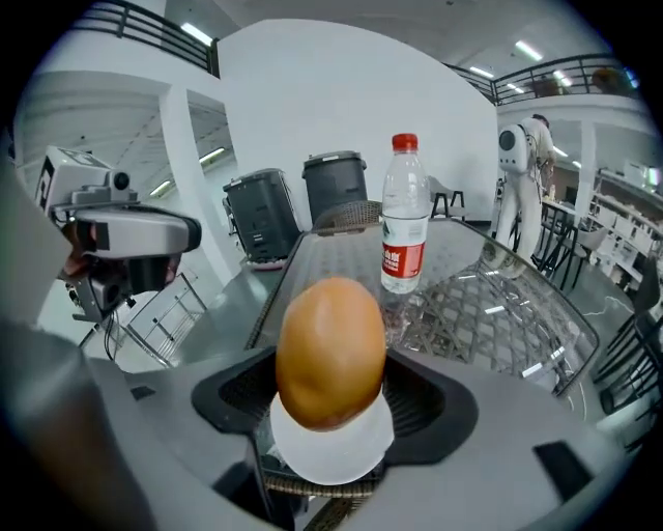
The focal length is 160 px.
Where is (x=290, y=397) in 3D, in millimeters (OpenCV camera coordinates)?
(-21, 64, 64)

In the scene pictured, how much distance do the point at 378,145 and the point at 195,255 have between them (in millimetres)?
3774

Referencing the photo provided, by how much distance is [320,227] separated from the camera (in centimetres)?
81.8

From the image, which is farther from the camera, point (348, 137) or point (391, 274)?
point (348, 137)

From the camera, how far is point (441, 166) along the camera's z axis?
162.1 centimetres

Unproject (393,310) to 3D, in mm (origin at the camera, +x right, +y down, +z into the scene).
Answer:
(100, 66, 241)

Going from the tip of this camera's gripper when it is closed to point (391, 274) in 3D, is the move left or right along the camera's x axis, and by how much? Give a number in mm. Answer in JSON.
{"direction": "right", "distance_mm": 100}

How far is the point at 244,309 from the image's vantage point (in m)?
1.18

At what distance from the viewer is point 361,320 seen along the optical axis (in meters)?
0.07

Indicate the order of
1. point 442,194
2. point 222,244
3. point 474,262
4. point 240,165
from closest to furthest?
point 474,262, point 442,194, point 222,244, point 240,165

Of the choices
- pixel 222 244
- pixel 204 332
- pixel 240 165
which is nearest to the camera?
pixel 204 332

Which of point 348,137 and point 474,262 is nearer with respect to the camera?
point 474,262

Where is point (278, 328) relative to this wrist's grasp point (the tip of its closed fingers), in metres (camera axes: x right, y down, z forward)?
(-0.078, 0.039, 0.126)

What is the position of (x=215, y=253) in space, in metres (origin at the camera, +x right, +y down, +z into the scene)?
(-1.263, -0.183, 1.476)

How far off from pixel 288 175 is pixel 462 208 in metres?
2.13

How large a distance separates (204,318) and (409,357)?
1628mm

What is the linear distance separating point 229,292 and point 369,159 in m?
2.19

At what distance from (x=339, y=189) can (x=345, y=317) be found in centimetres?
143.1

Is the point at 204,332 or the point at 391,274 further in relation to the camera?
the point at 204,332

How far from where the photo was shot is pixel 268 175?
1.25 metres

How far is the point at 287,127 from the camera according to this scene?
1463 millimetres

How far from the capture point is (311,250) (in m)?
0.46

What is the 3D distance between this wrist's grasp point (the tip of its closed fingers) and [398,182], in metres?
0.19

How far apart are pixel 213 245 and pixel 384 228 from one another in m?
1.81

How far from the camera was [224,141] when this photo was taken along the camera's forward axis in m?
2.60

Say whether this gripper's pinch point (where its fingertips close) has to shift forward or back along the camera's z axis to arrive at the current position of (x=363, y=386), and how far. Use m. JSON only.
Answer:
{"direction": "back", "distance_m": 0.044}

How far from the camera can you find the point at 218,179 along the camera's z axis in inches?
137.16
